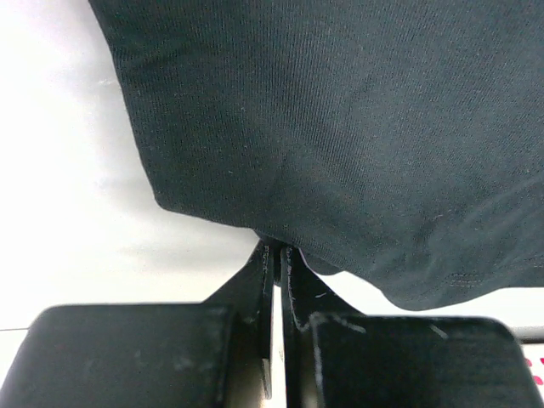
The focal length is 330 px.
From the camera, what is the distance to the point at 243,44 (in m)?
0.087

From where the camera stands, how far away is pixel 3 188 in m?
0.124

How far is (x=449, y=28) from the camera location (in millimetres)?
86

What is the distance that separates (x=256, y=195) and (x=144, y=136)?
0.142 ft

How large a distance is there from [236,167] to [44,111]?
0.200ft

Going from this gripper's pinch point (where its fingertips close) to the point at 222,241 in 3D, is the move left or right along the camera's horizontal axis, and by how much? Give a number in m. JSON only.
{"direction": "left", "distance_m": 0.026}

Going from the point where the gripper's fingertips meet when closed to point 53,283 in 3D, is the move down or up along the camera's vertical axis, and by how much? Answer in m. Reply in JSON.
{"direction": "down", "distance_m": 0.023}

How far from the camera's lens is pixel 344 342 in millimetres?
32

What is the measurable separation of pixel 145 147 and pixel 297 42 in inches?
2.27

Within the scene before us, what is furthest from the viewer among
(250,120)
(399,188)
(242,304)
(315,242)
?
(315,242)

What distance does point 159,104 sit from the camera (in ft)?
0.319

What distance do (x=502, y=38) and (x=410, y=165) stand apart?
0.145 ft

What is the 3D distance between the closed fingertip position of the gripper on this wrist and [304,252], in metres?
0.012

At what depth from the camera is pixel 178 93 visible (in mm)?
96

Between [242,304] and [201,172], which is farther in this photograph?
[201,172]

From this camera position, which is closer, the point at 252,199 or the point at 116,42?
the point at 116,42

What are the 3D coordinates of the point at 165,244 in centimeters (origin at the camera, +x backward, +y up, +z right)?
(-15.2, -1.8, -5.1)

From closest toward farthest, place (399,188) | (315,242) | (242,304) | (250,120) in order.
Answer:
(242,304) → (250,120) → (399,188) → (315,242)

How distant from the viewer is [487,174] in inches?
4.74

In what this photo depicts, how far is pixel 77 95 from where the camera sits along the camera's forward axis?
0.317 ft

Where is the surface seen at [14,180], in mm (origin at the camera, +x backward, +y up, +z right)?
(-122, 9, -97)

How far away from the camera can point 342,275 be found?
0.176 metres

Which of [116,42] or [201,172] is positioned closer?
[116,42]

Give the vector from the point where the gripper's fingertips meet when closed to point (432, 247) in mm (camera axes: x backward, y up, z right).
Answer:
(-2, -1, 70)

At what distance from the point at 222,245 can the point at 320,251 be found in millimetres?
45

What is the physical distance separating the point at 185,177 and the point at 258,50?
50mm

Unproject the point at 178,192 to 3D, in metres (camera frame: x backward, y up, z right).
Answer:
(-0.121, 0.004, -0.036)
